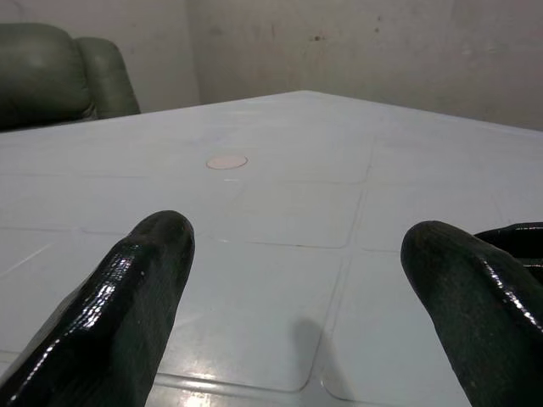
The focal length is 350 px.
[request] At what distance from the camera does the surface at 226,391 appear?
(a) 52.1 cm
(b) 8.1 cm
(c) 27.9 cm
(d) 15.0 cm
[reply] d
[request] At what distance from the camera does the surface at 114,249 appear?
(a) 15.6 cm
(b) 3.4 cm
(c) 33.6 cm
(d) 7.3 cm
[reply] d
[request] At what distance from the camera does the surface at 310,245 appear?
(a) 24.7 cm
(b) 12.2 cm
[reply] a
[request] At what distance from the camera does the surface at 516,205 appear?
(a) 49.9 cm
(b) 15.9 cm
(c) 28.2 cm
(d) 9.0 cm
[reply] c
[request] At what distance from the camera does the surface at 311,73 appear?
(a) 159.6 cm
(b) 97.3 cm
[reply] b
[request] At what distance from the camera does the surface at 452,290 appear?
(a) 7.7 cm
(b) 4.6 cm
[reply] a
